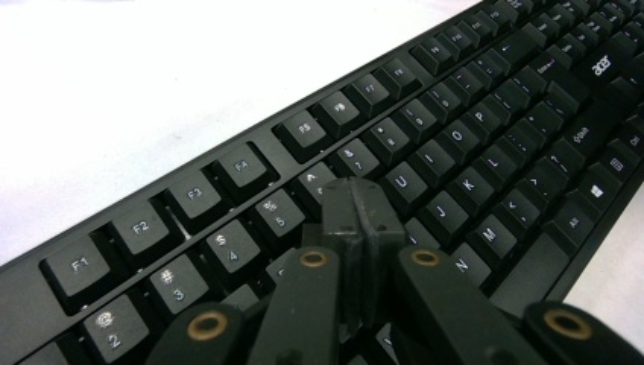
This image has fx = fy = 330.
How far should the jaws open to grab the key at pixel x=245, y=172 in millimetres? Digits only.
16
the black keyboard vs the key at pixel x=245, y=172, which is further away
black keyboard
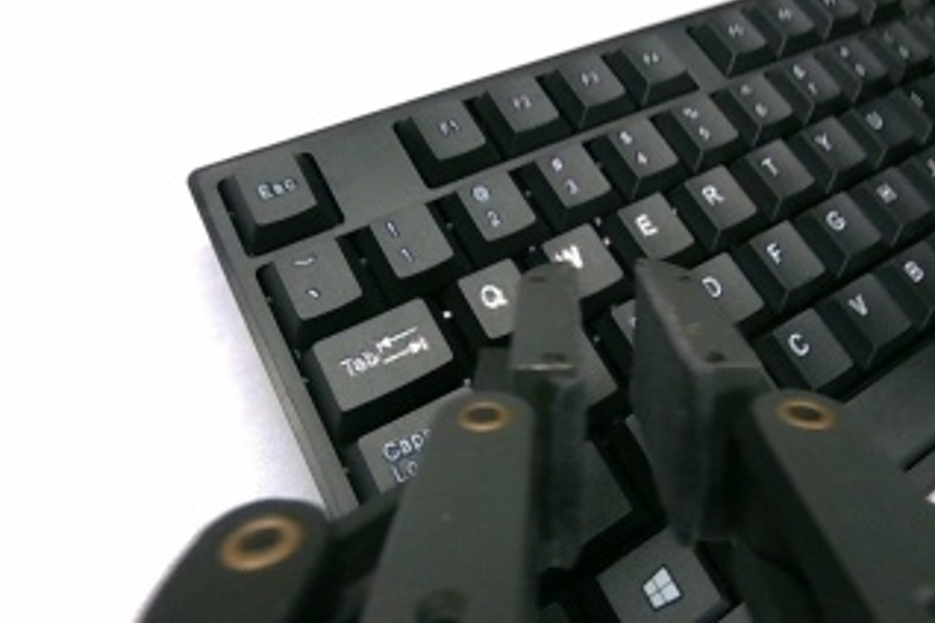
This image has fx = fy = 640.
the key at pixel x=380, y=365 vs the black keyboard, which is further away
black keyboard
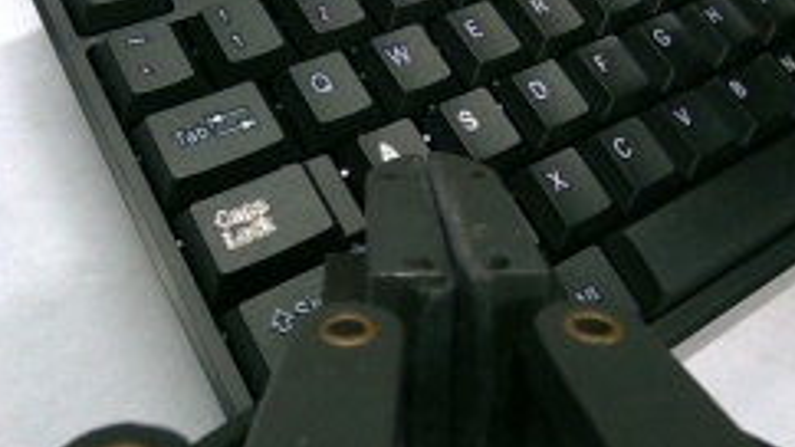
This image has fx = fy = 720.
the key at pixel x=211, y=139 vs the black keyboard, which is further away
black keyboard
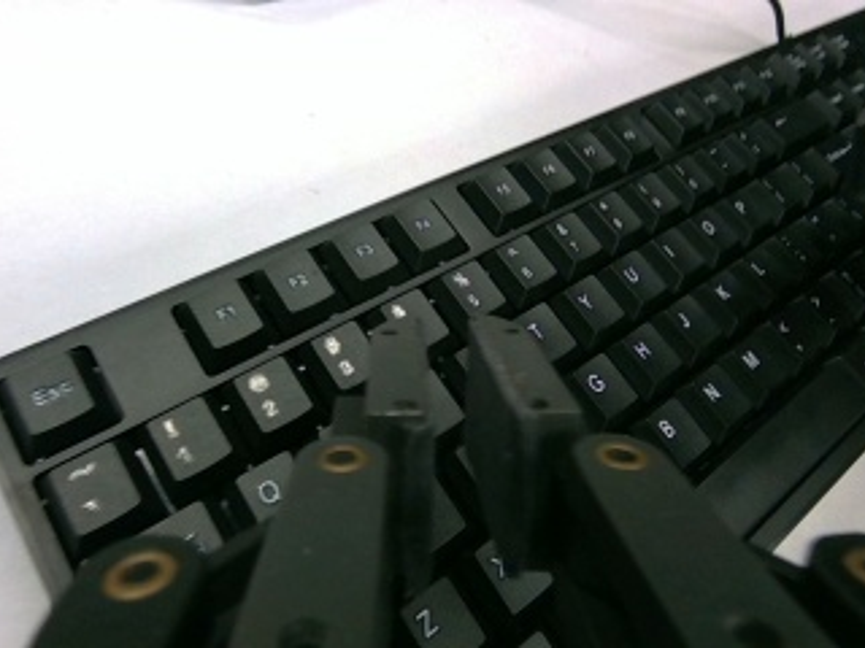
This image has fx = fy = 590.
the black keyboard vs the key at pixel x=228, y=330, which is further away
black keyboard
